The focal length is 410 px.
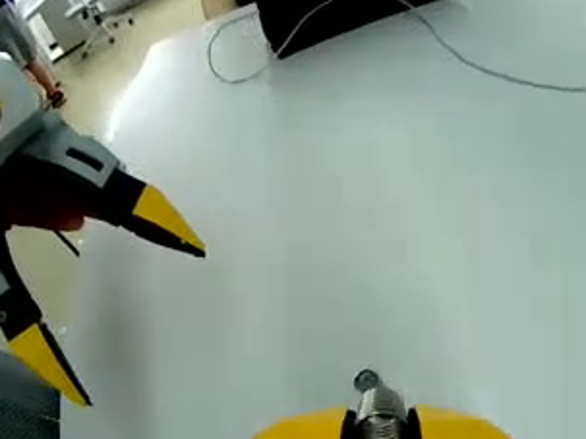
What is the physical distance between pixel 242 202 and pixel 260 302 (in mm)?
91

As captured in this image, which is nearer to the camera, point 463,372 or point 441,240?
point 463,372

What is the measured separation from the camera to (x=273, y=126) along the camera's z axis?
364 millimetres

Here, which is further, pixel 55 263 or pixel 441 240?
pixel 55 263

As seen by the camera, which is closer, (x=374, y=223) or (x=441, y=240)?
(x=441, y=240)

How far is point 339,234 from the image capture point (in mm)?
270

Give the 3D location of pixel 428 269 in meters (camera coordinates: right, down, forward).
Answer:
(0.080, 0.030, 0.232)

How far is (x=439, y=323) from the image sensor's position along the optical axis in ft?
0.693

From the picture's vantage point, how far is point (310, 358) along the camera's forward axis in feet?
0.741

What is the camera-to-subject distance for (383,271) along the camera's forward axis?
0.242 meters

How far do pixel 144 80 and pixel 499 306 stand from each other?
1.753 feet

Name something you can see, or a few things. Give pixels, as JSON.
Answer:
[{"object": "spring", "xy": [378, 409]}]

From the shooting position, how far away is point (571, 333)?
0.177m

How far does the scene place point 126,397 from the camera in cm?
25.0

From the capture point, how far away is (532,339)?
0.185 metres

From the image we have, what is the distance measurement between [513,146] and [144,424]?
1.070 ft

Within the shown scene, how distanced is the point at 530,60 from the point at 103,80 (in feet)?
10.171

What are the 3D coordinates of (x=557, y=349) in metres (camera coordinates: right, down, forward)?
(0.138, 0.071, 0.176)
